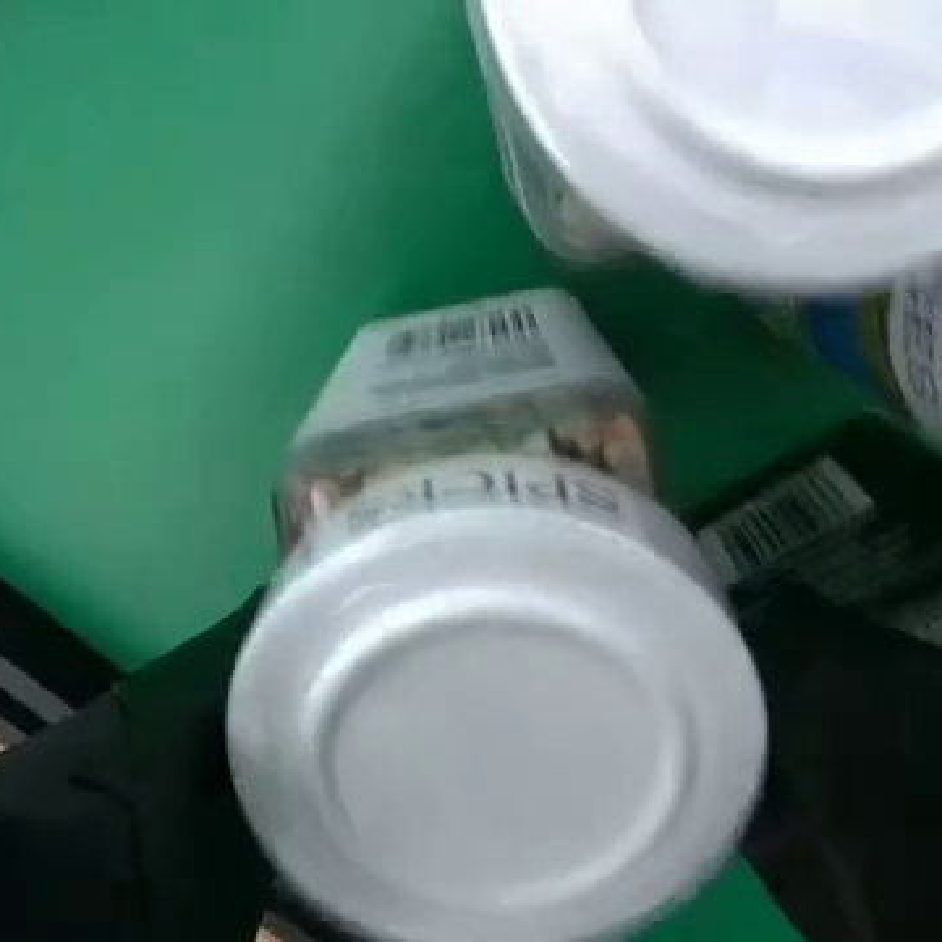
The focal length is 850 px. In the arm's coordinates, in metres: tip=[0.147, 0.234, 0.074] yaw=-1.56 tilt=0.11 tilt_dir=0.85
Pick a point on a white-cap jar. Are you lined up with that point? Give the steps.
White-cap jar: pixel (498, 694)
Where the gripper would land: (530, 627)
Gap right in the picture ≈ -0.003 m
Gap up in the picture ≈ 0.012 m (measured in the arm's xy plane; from this camera angle, the point appears below the landing spot)
Picture right, in the arm's axes = (cos(yaw), sin(yaw)) = (cos(-1.56), sin(-1.56)) = (0.011, -1.000)
Picture up, in the arm's axes = (-sin(yaw), cos(yaw)) = (1.000, 0.011)
Move = gap right × picture right + gap up × picture up = -0.003 × (0.011, -1.000) + 0.012 × (1.000, 0.011) = (0.012, 0.003) m
Goal = tip + move = (0.147, 0.234) + (0.012, 0.003) = (0.159, 0.237) m
Distance to move = √(0.012² + 0.003²) = 0.012 m
Lined up (within 0.02 m)? 0.012 < 0.02, so yes
